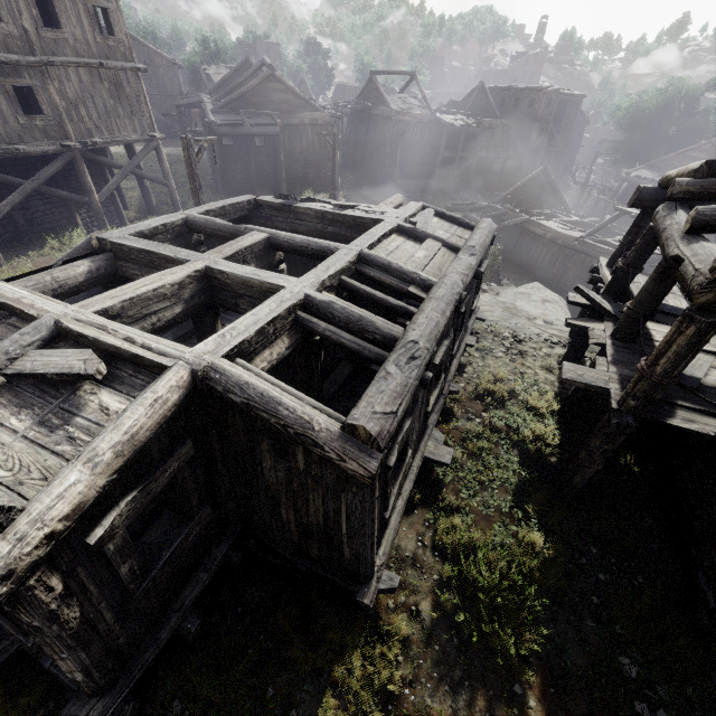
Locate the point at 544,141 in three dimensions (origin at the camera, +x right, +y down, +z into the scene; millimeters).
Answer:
(22552, -26209, 43344)

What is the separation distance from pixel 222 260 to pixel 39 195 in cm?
1687

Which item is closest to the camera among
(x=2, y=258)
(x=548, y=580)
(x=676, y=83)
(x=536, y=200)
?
(x=548, y=580)

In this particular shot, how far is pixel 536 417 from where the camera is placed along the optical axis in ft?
29.2

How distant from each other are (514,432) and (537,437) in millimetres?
552

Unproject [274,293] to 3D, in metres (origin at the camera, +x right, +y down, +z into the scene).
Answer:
(-1.43, -1.11, 6.15)

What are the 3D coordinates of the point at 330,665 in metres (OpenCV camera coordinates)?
(-0.37, 4.16, 4.84)

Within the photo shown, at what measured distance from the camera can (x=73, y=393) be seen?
4098 millimetres

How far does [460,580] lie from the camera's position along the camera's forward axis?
231 inches

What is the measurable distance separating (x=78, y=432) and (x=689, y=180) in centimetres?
1102

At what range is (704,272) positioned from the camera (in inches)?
184

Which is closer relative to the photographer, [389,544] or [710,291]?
[710,291]

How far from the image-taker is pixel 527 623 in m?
5.43

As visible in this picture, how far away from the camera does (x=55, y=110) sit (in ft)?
48.4

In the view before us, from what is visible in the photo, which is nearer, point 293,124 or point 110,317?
point 110,317

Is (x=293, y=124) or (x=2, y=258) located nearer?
(x=2, y=258)

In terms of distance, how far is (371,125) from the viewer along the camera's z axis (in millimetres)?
38281

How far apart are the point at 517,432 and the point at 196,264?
7.75 meters

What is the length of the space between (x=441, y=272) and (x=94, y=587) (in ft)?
24.7

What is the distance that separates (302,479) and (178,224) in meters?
7.26

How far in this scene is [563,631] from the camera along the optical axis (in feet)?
17.6

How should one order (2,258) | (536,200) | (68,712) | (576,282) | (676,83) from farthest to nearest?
1. (676,83)
2. (536,200)
3. (576,282)
4. (2,258)
5. (68,712)

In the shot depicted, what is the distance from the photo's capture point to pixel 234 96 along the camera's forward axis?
83.1 feet
